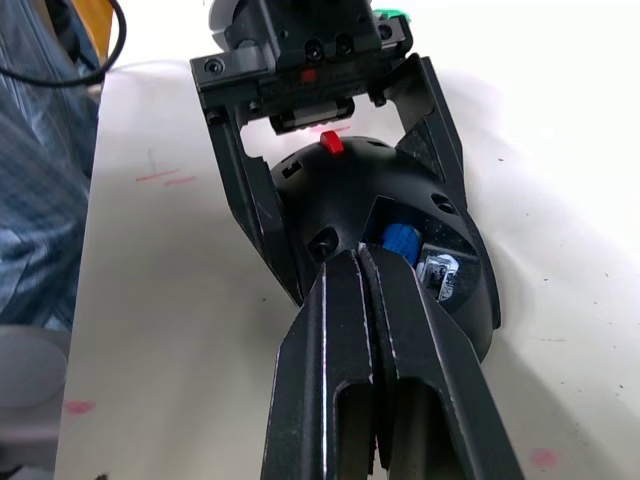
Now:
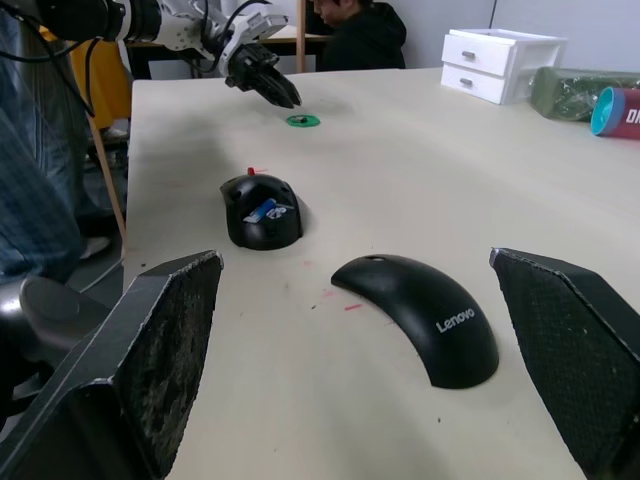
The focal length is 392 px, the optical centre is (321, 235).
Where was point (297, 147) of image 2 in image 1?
hidden
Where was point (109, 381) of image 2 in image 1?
on the gripper
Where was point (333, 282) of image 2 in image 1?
out of view
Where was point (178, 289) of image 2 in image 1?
on the gripper
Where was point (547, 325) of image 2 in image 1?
on the gripper
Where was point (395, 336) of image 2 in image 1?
out of view
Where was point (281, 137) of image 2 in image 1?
hidden
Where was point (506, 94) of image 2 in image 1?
out of view
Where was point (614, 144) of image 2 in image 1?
out of view
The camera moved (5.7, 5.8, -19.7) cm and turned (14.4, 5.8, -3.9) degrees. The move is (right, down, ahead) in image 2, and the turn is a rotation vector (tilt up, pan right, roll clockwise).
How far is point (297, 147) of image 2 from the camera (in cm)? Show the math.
Match in image 1: hidden, so can't triangulate
Depth ≈ 47.1 cm
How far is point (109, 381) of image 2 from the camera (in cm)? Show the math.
Match in image 1: it moves with the camera, so can't triangulate
Depth ≈ 5.3 cm
